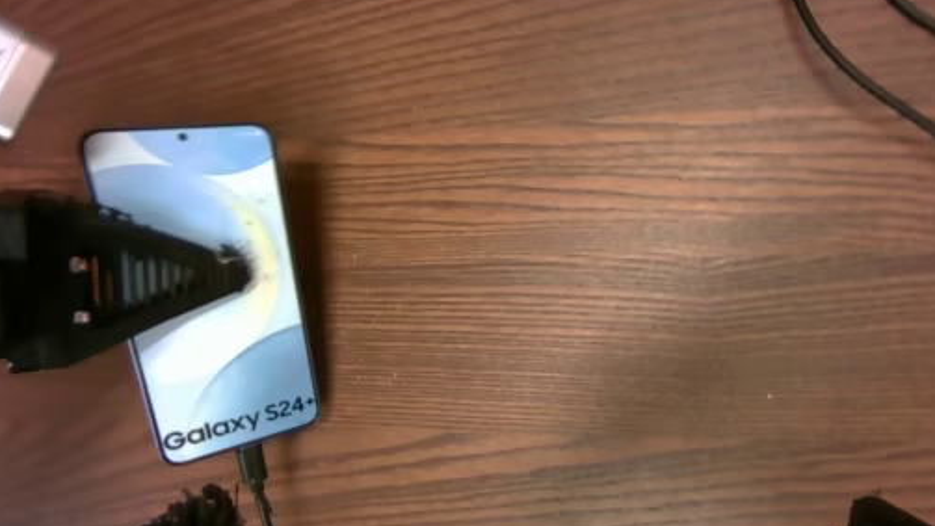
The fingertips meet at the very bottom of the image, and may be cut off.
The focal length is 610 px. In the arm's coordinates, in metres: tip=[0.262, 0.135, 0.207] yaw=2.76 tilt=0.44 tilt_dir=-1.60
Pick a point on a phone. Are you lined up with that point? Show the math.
Phone: pixel (184, 177)
Spot straight below the gripper: (623, 364)
Error right in the picture: about -0.196 m
Error up in the picture: about 0.087 m
Picture right, in the arm's axes = (cos(yaw), sin(yaw)) = (cos(2.76), sin(2.76)) = (-0.928, 0.372)
Picture up, in the arm's axes = (-sin(yaw), cos(yaw)) = (-0.372, -0.928)
Move = error right * picture right + error up * picture up = -0.196 * (-0.928, 0.372) + 0.087 * (-0.372, -0.928) = (0.150, -0.154) m
Target = tip + move = (0.262, 0.135) + (0.150, -0.154) = (0.412, -0.019) m
Distance to move = sqrt(0.150^2 + (-0.154)^2) = 0.215 m
Lined up (within 0.02 m)? 0.215 >= 0.02, so no
